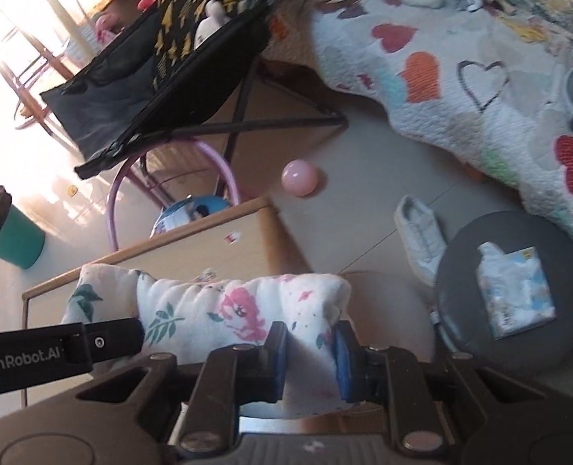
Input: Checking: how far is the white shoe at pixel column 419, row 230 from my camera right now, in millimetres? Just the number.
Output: 848
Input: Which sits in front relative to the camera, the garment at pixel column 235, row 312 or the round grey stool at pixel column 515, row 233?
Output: garment
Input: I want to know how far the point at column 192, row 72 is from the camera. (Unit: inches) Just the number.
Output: 27.4
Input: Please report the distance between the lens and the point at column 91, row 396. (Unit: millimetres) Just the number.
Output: 68
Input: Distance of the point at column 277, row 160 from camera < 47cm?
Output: no
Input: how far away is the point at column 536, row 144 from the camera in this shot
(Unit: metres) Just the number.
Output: 0.494
